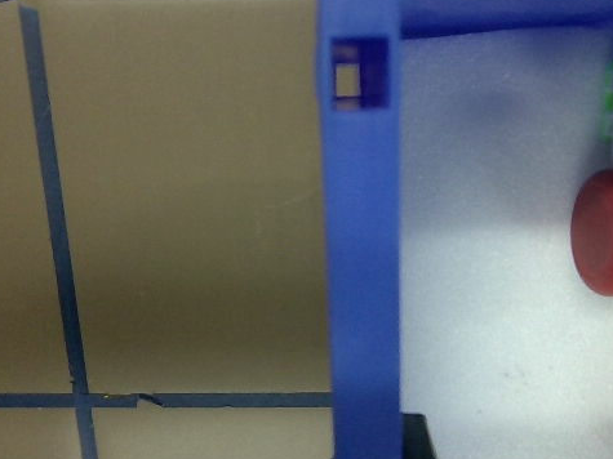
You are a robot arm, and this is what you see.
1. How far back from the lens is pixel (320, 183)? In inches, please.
around 13.3 inches
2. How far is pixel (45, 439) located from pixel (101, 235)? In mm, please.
around 143 millimeters
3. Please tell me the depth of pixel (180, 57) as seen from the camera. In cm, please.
around 32.9 centimeters
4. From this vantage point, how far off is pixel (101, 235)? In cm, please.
around 35.6 centimeters
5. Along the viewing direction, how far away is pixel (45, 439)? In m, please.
around 0.390 meters
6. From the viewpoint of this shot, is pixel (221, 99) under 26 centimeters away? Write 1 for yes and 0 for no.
0
